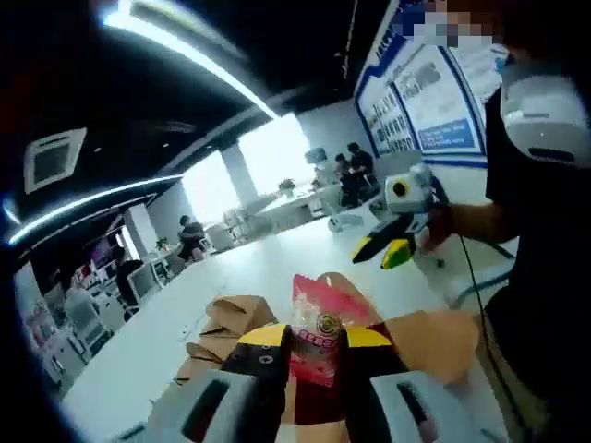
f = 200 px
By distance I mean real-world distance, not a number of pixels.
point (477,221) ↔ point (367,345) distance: 13.8 in.
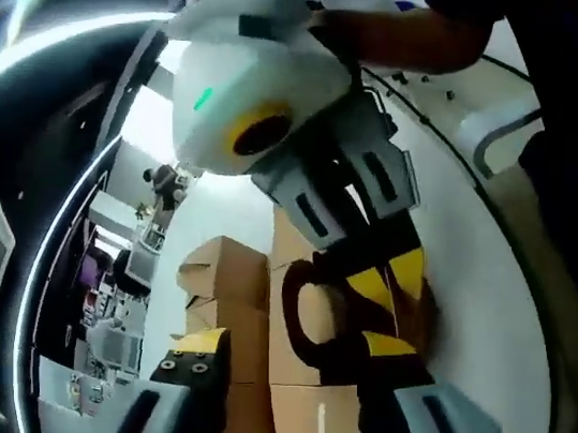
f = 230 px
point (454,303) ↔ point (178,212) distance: 52.1 in.
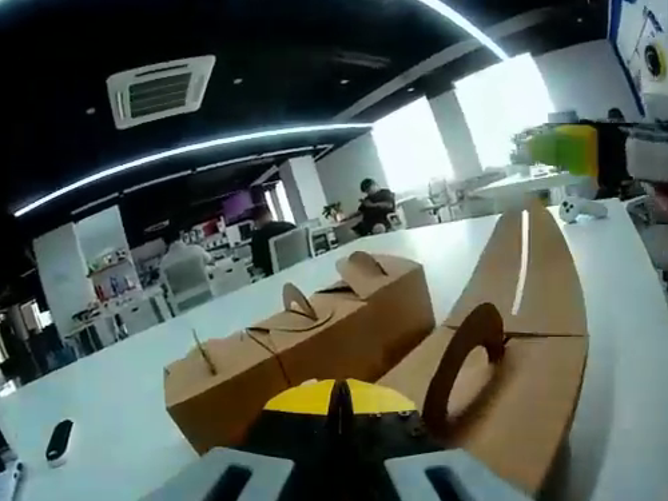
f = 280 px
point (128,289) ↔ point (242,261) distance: 63.4 in.
